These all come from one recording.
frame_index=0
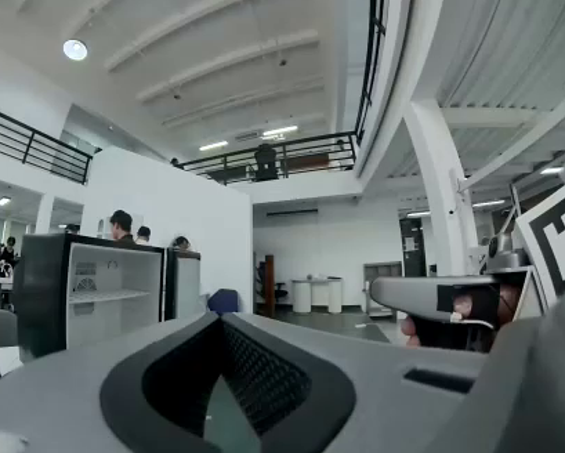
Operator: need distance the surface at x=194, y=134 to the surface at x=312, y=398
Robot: 7.53 meters.
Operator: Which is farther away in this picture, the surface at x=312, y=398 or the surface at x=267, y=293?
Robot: The surface at x=267, y=293.
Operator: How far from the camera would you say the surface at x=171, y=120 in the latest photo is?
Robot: 5.39 meters.
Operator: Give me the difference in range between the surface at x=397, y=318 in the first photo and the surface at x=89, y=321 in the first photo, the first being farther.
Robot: 3.85 meters.
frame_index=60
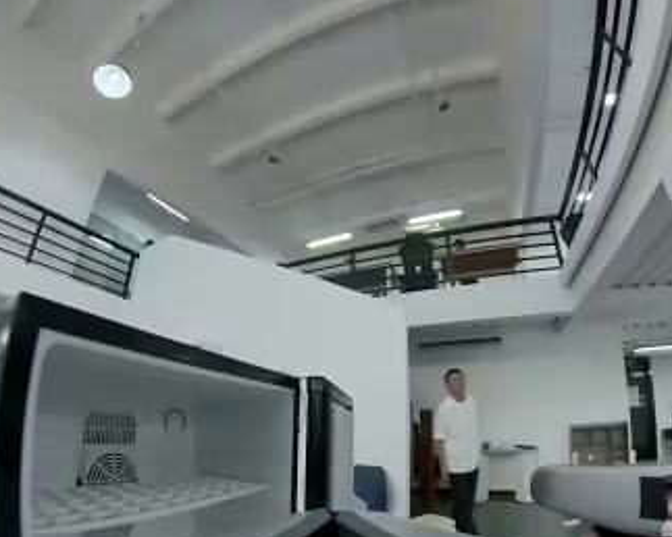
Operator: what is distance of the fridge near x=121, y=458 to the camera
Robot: 0.34 meters.
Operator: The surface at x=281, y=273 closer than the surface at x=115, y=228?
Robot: Yes.
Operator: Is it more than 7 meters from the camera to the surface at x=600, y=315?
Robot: No.
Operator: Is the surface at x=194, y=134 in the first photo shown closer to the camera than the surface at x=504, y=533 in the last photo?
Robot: No.
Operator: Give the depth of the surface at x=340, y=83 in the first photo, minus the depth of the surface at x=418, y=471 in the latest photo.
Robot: 1.16 meters.
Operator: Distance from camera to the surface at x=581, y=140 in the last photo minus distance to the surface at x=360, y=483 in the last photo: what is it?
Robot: 0.90 meters.
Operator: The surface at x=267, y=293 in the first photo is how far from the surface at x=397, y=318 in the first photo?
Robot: 2.93 meters.
